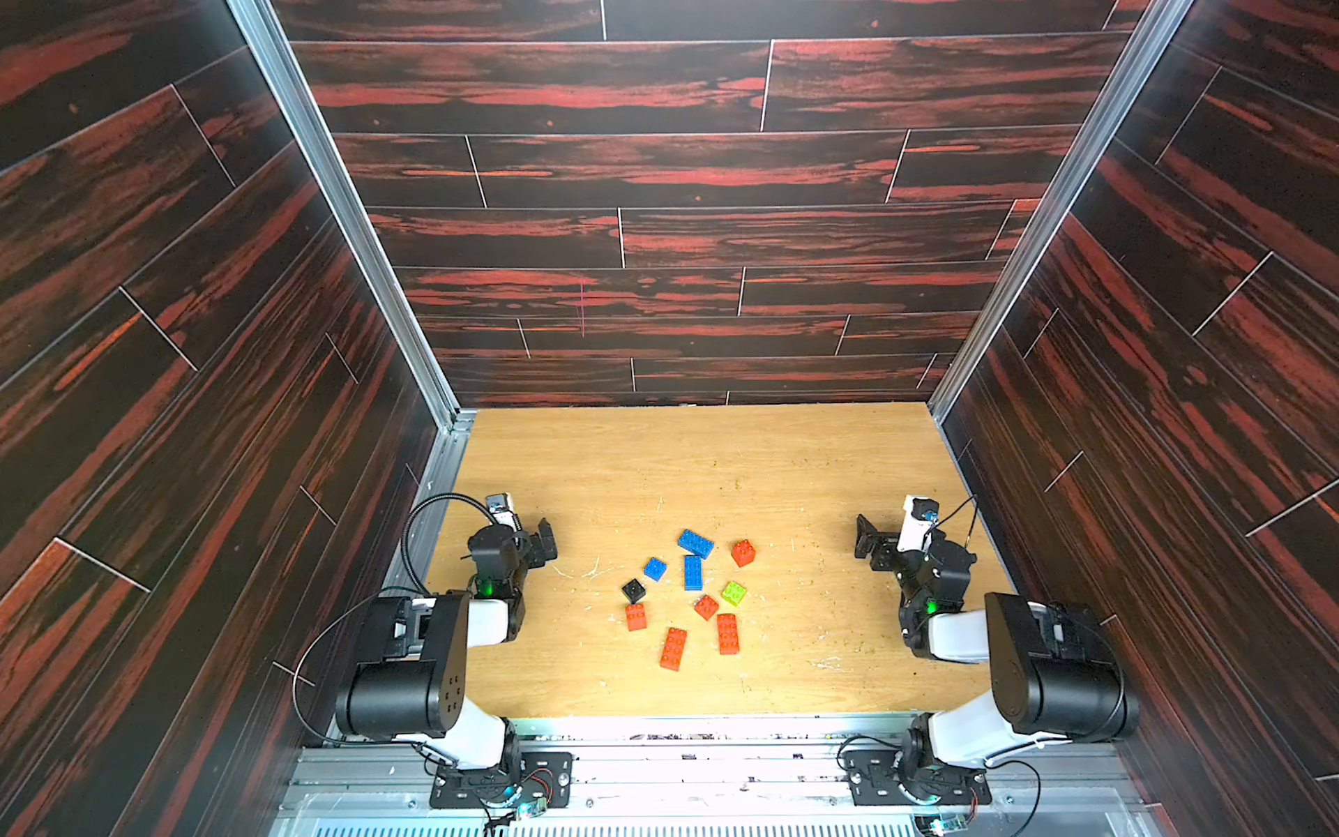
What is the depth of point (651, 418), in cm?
122.9
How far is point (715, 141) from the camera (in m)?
0.78
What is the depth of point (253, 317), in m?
0.69
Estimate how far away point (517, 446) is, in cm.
118.2
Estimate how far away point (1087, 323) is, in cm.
80.7
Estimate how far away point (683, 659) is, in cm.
86.7
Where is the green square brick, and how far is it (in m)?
(733, 592), 0.926 m
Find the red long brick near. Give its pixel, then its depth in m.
(670, 658), 0.853 m
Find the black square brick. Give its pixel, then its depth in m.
(633, 589), 0.924 m
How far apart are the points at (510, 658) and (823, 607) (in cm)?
55.7
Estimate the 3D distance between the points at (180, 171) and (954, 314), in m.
1.24
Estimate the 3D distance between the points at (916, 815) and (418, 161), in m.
1.24
